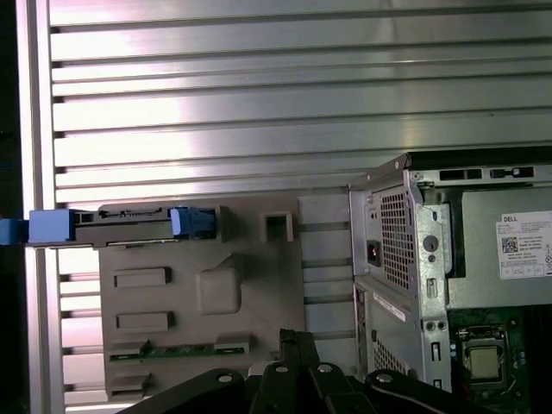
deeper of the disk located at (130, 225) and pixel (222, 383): The disk located at (130, 225).
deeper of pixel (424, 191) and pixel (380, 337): Pixel (380, 337).
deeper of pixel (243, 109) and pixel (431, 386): Pixel (243, 109).
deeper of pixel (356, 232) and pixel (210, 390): Pixel (356, 232).
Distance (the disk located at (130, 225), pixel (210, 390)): 15.2 centimeters.
